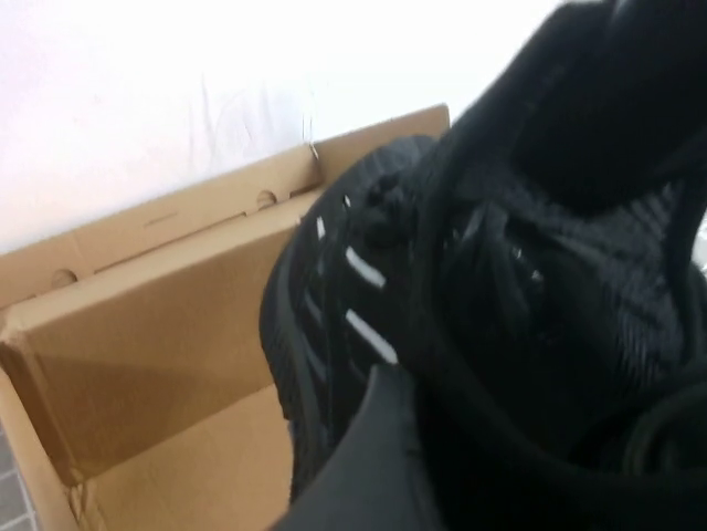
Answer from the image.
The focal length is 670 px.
What's the camera depth reading for the box near (x=166, y=331) (cm)?

40.1

The spot at (x=183, y=302) and the spot at (x=328, y=133): how much farther off is the second one (cm)?

24.3

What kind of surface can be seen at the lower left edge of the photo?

A grey surface with a grid of pale lines, like tiles, is visible there.

Any idea how far the box near (x=166, y=331) is from the spot at (x=328, y=133) (cm)?

30.8

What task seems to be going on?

Moving a black shoe into or out of a cardboard box

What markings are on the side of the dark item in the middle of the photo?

Short white or light grey stripes

Camera-to-spot at (x=199, y=248) range (cm)?

44.5

